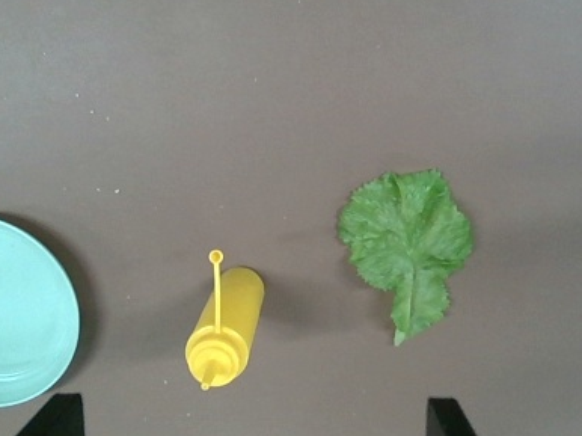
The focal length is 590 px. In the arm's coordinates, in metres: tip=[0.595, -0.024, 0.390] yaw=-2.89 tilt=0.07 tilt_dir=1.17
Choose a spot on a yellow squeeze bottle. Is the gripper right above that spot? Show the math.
Yellow squeeze bottle: pixel (225, 328)
Spot straight below the gripper: (302, 189)
Offset right in the picture ≈ -0.032 m
Offset up in the picture ≈ -0.027 m
Picture right, in the arm's axes = (cos(yaw), sin(yaw)) = (cos(-2.89), sin(-2.89)) = (-0.969, -0.249)
Picture up, in the arm's axes = (-sin(yaw), cos(yaw)) = (0.249, -0.969)
Move = offset right × picture right + offset up × picture up = -0.032 × (-0.969, -0.249) + (-0.027) × (0.249, -0.969) = (0.024, 0.034) m
Goal = tip + move = (0.595, -0.024) + (0.024, 0.034) = (0.619, 0.010) m
Distance to move = √(0.024² + 0.034²) = 0.042 m
Lined up (within 0.02 m)? 0.042 ≥ 0.02, so no
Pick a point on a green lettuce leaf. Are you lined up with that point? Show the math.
Green lettuce leaf: pixel (407, 234)
Spot straight below the gripper: (302, 189)
Offset right in the picture ≈ 0.097 m
Offset up in the picture ≈ -0.043 m
Picture right, in the arm's axes = (cos(yaw), sin(yaw)) = (cos(-2.89), sin(-2.89)) = (-0.969, -0.249)
Picture up, in the arm's axes = (-sin(yaw), cos(yaw)) = (0.249, -0.969)
Move = offset right × picture right + offset up × picture up = 0.097 × (-0.969, -0.249) + (-0.043) × (0.249, -0.969) = (-0.105, 0.018) m
Goal = tip + move = (0.595, -0.024) + (-0.105, 0.018) = (0.490, -0.006) m
Distance to move = √((-0.105)² + 0.018²) = 0.107 m
Lined up (within 0.02 m)? 0.107 ≥ 0.02, so no
